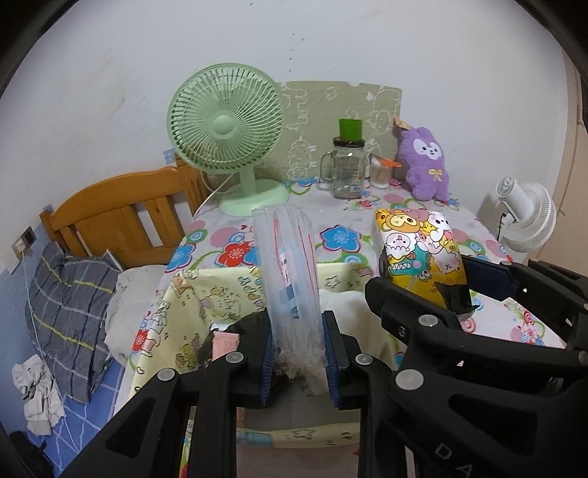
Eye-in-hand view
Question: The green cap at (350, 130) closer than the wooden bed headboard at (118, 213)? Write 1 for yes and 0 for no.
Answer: 1

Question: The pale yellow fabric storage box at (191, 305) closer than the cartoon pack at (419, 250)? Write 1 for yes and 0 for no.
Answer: 0

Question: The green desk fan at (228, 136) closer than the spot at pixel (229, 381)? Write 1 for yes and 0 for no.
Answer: 0

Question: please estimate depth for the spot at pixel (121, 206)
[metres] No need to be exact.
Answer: 0.59 m.

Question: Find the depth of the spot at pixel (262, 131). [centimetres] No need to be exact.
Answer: About 35 cm.

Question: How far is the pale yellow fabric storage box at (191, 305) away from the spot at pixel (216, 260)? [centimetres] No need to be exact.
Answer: approx 17 cm

